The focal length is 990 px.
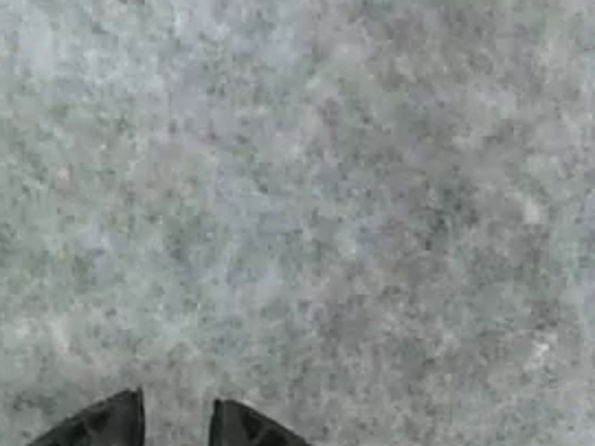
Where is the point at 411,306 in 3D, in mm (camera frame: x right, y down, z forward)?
(17, 12, 144)

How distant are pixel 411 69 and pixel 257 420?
57 millimetres

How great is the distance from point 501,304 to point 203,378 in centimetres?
4.6

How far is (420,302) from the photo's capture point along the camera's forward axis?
0.144m

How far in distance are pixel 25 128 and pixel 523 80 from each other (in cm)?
7.3

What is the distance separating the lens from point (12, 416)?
0.126m

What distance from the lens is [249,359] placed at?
13.6 centimetres

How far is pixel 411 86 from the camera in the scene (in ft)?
0.479

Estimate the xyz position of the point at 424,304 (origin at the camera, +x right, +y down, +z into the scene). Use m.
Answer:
(0.019, 0.012, 0.144)

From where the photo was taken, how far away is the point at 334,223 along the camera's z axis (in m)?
0.141

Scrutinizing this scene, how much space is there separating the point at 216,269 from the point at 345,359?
0.023 m

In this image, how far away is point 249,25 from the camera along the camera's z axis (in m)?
0.139

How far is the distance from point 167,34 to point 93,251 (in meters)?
0.032

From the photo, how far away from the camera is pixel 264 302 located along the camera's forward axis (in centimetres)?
13.7

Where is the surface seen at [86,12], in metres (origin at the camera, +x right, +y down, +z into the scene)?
(-0.028, -0.028, 0.133)

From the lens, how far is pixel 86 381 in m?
0.130

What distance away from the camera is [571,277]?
0.152m
